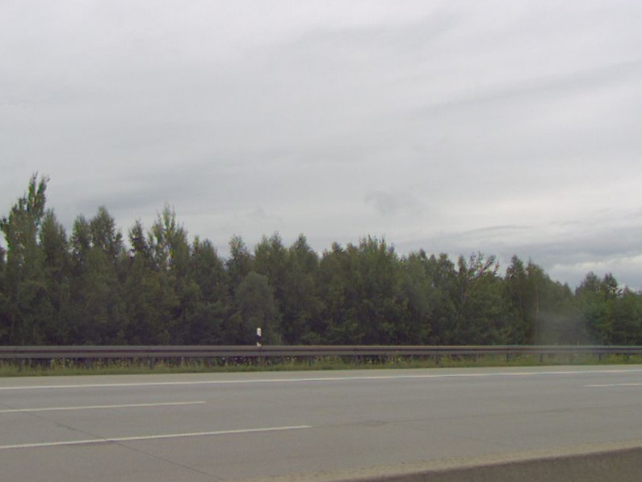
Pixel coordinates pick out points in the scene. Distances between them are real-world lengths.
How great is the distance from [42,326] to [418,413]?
4517 centimetres

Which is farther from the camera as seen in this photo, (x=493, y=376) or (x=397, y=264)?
(x=397, y=264)

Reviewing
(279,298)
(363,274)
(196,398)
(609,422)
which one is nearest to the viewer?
(609,422)

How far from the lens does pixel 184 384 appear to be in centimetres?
1732

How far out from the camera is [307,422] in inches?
480

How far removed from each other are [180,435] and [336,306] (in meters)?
61.4

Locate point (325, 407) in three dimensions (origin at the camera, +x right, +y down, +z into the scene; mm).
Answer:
(75, 2870, 14363)

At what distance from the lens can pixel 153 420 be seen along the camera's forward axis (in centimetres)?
1172

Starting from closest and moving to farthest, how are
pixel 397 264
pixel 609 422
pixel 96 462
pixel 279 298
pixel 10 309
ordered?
pixel 96 462
pixel 609 422
pixel 10 309
pixel 279 298
pixel 397 264

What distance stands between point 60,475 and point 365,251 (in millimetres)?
68616

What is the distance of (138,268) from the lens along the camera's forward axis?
62888 millimetres

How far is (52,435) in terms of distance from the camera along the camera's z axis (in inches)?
393

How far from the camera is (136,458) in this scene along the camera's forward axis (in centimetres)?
877

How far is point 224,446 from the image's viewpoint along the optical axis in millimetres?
9911

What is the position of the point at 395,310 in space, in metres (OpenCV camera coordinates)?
(6.54, 6.08, 74.26)

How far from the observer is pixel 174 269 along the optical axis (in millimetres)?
68357

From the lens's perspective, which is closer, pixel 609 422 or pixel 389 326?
pixel 609 422

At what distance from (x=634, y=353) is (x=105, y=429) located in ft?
106

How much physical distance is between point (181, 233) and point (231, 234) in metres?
4.55

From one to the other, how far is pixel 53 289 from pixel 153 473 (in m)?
50.5

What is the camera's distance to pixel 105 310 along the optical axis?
57.0 meters

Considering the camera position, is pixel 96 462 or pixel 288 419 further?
pixel 288 419

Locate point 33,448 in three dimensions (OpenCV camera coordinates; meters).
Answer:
(-3.43, 2.38, 8.97)
